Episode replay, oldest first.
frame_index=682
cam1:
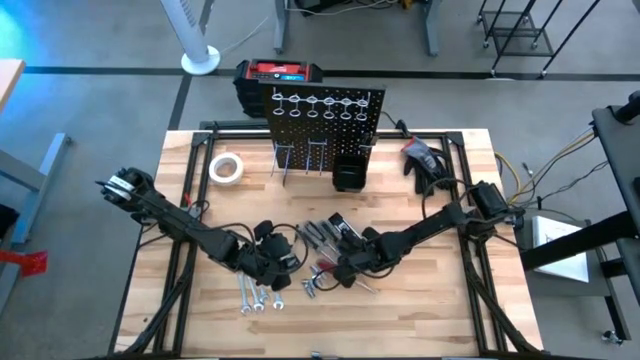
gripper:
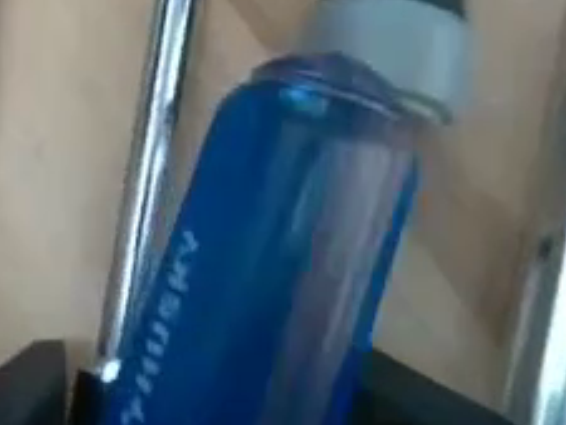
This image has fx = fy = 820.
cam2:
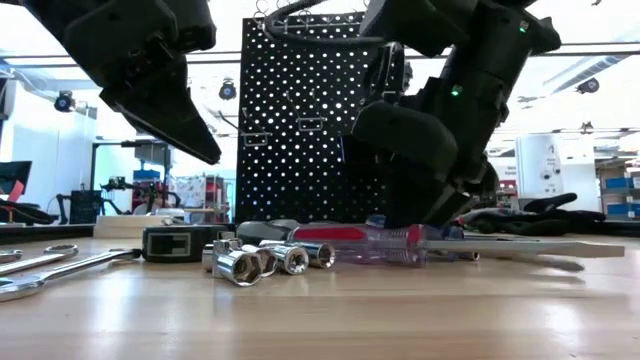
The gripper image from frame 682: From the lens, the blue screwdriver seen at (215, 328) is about 7.5 cm away.
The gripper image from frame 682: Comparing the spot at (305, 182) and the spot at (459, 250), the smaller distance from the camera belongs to the spot at (305, 182).
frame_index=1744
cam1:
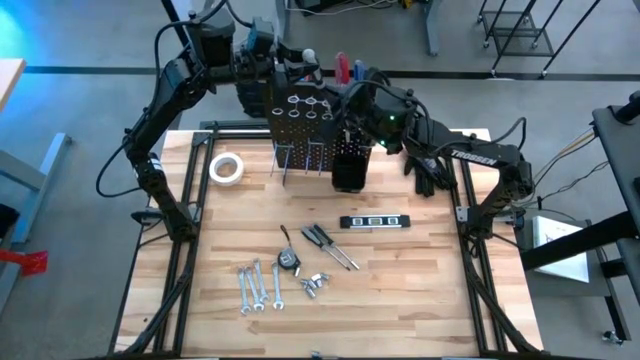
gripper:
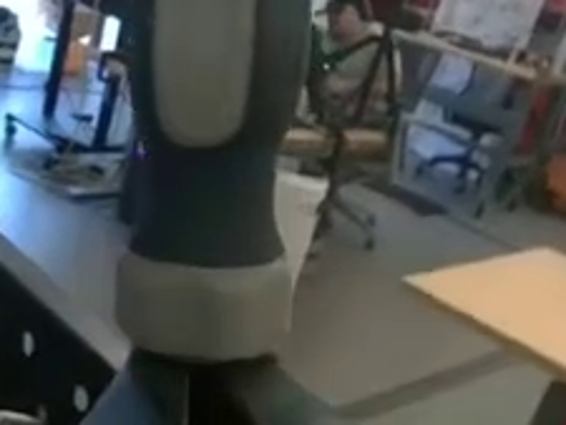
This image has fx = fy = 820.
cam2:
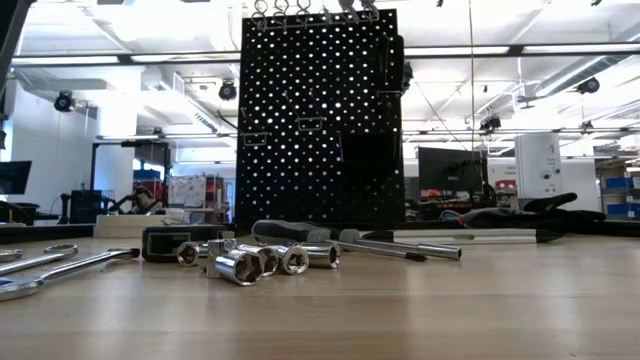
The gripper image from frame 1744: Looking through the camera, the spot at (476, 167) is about 493.5 cm away.
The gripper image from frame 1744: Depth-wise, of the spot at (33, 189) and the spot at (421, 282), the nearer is the spot at (421, 282).
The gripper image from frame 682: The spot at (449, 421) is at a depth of 8.4 cm.
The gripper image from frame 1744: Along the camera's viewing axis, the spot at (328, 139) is 313.5 cm out.
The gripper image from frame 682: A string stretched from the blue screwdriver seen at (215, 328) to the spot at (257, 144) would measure 1.7 cm.
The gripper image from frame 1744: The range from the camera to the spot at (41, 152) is 404.0 cm.
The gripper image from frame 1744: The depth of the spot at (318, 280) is 358.1 cm.
